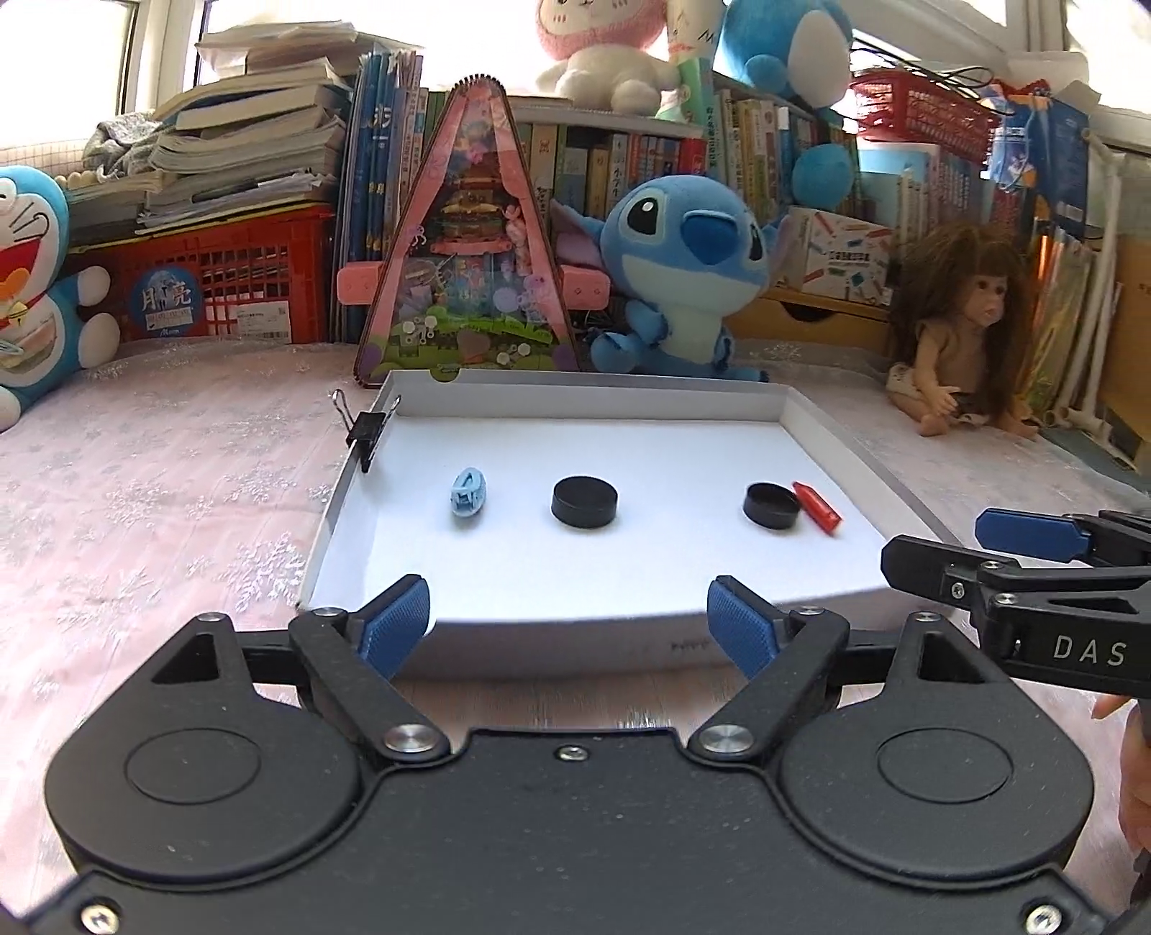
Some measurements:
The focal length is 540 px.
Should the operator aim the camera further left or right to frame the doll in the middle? right
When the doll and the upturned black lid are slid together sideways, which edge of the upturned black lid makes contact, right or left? right
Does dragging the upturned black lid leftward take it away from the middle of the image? no
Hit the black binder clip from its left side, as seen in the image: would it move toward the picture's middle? yes
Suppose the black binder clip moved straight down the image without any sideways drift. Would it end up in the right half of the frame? no
